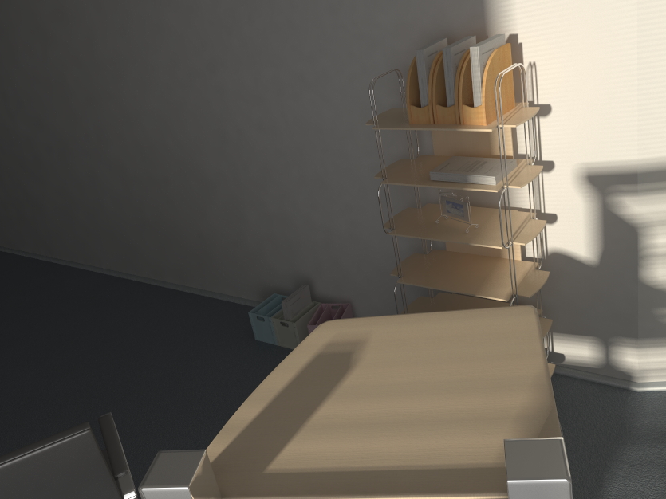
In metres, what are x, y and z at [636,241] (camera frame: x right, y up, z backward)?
(1.28, 0.03, -2.98)

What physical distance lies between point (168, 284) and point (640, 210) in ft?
11.2

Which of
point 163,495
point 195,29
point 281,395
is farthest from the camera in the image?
point 195,29

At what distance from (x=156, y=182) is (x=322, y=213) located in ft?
4.62

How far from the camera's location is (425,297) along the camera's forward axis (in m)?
3.63

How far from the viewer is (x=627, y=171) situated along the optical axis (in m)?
2.88

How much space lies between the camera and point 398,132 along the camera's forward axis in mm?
3449

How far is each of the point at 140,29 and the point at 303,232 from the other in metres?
1.55

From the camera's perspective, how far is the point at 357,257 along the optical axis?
3.98 metres

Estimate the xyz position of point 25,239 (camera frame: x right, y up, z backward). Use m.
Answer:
(-2.75, 0.09, -6.31)

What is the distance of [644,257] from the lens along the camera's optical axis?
9.86 ft

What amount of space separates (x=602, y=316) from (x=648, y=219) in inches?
21.0

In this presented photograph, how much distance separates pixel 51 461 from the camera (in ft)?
6.43

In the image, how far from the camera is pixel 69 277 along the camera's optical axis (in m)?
5.76

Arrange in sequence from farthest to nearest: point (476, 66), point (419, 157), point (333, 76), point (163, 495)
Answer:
1. point (333, 76)
2. point (419, 157)
3. point (476, 66)
4. point (163, 495)

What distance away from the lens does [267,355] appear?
4128 millimetres

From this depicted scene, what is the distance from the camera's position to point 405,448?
103 centimetres

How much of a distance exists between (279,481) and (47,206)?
535cm

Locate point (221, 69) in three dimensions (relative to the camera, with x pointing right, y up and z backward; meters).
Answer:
(-0.63, 1.01, -3.96)

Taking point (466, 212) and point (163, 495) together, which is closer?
point (163, 495)

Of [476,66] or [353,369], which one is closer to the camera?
[353,369]

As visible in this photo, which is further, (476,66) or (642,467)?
(642,467)

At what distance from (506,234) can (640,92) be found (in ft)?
2.46
